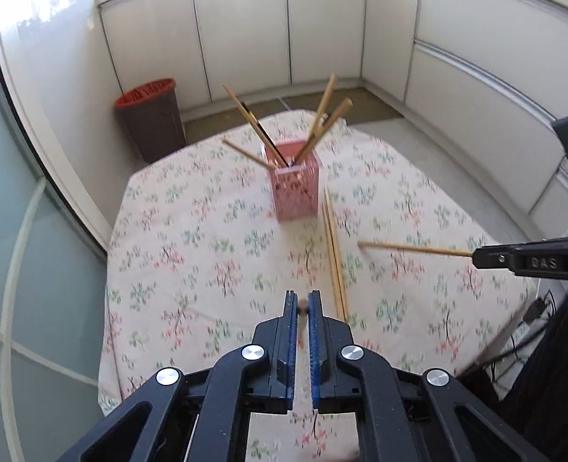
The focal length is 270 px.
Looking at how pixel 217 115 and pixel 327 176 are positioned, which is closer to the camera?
pixel 327 176

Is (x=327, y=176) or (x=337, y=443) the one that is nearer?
(x=337, y=443)

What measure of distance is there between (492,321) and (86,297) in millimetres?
621

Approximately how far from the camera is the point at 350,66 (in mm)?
1238

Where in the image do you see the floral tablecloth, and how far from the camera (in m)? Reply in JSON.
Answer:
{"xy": [199, 244], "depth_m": 0.421}

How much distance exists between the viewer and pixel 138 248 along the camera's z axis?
0.426 m

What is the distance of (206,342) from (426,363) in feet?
0.909

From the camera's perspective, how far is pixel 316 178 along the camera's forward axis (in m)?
0.383

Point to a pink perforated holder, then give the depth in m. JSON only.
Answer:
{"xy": [297, 184], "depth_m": 0.389}

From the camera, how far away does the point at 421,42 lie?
0.784m

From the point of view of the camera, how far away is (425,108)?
0.940 m

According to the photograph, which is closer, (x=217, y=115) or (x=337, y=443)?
(x=337, y=443)

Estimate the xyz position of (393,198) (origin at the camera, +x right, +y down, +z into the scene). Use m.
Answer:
(0.191, -0.057, 0.450)

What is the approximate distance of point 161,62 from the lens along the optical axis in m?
0.944

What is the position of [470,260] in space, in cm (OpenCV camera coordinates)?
(29.2, 4.6, 35.6)

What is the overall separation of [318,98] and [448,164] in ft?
2.384

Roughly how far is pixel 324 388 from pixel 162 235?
0.435 metres

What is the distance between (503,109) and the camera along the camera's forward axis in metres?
0.578

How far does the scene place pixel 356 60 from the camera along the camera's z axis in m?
1.212
